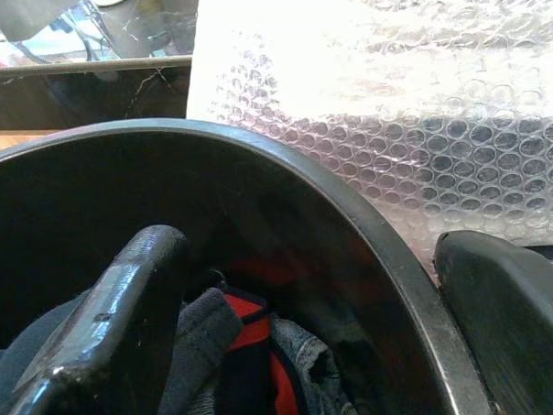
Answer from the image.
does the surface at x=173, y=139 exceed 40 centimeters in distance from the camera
No.
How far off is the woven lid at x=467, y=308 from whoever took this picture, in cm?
Not in view.
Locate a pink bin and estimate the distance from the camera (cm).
Not in view.
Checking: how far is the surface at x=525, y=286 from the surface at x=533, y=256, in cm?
1.1 centimeters.
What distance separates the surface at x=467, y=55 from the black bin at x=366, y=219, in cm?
7.2 centimeters.
